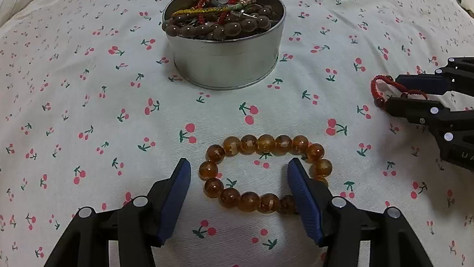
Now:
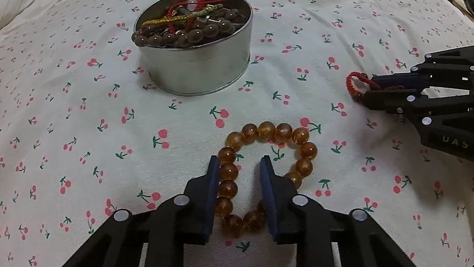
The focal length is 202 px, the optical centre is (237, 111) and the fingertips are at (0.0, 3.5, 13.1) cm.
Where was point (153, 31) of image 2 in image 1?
[183, 21]
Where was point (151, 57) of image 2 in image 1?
[180, 48]
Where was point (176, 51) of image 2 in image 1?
[209, 43]
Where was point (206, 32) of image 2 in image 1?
[244, 26]
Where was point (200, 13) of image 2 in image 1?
[235, 7]
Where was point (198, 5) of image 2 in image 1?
out of view
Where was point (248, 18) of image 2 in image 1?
[281, 15]
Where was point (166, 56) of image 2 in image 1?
[198, 48]
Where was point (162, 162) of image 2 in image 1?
[188, 157]
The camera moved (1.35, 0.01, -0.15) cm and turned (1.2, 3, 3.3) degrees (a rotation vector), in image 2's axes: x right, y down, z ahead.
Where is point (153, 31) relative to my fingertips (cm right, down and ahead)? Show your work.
Same point in image 1: (183, 21)
Lens distortion: too large to triangulate
Depth ≈ 12.4 cm
Right of the camera ≈ -5.9 cm
Down from the camera ≈ -5.6 cm
Offset = (right, down, depth) − fingertips = (-5.9, -5.6, 12.4) − (0.0, 3.5, 13.1) = (-5.9, -9.1, -0.7) cm
Between the fingers? no
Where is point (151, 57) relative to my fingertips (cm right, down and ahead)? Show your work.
Same point in image 1: (180, 48)
Lens distortion: too large to triangulate
Depth ≈ 13.1 cm
Right of the camera ≈ -6.2 cm
Down from the camera ≈ -3.9 cm
Offset = (right, down, depth) − fingertips = (-6.2, -3.9, 13.1) − (0.0, 3.5, 13.1) = (-6.2, -7.4, 0.0) cm
Between the fingers? no
